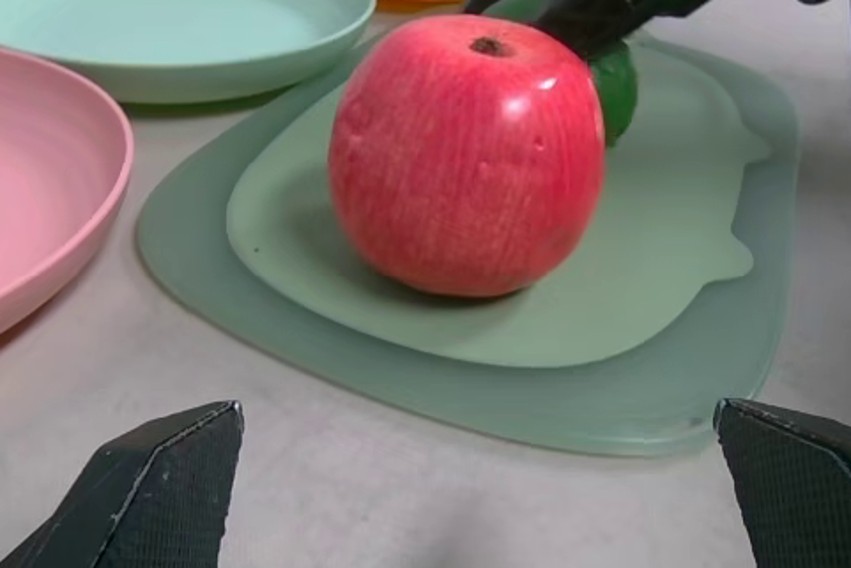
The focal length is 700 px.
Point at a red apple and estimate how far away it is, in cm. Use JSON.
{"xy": [466, 158], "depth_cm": 16.5}
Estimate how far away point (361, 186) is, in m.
0.175
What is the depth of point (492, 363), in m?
0.189
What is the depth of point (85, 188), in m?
0.220
